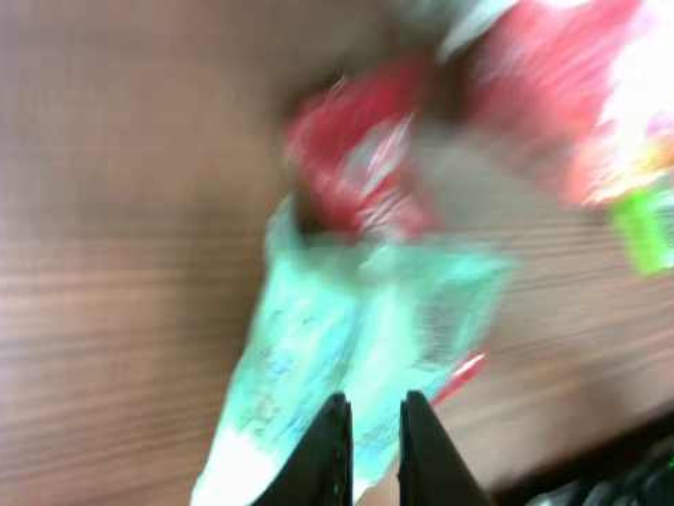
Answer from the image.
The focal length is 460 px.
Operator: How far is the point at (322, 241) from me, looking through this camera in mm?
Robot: 155 mm
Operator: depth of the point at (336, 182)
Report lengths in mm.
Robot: 138 mm
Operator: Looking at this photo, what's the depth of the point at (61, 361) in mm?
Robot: 142 mm
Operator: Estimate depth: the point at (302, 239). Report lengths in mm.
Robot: 152 mm
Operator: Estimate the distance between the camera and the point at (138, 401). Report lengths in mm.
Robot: 160 mm
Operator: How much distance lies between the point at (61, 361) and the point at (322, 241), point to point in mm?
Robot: 86 mm
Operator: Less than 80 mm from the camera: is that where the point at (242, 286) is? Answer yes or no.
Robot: no
